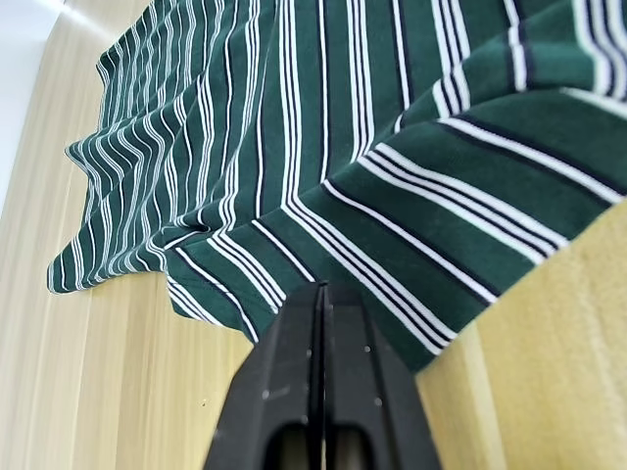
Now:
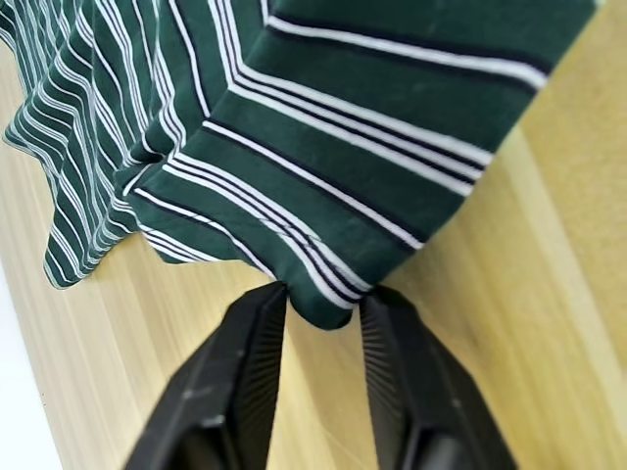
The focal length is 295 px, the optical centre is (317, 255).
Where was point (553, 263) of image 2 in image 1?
[481, 425]
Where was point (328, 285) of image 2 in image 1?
hidden
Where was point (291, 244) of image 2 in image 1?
hidden
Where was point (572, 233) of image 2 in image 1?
[497, 407]
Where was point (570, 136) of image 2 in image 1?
[506, 339]
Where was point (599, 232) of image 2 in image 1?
[515, 412]
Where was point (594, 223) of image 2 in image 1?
[512, 405]
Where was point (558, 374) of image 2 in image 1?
out of view
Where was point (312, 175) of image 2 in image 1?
hidden
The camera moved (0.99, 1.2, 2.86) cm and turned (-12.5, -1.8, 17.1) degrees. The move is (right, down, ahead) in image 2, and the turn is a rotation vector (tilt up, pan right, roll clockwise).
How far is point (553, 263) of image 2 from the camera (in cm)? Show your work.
Match in image 1: (481, 425)
Lens distortion: small
With the camera's turn undone = (481, 425) rotated by (12.5, 1.8, -17.1) degrees = (512, 299)
Parallax in x = 512 − 553 = -41 px
Pixels from centre = 512 − 317 = 195 px
Depth = (focal length × move right − pixels from centre × move ahead) / parallax = (295 × 0.99 − 195 × 2.86) / (-41) = (292.05 − 557.7) / (-41) = -265.65 / (-41) = 6.5 cm
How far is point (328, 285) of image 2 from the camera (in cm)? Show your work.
Match in image 1: hidden, so can't triangulate
Depth by eye ≈ 8.5 cm
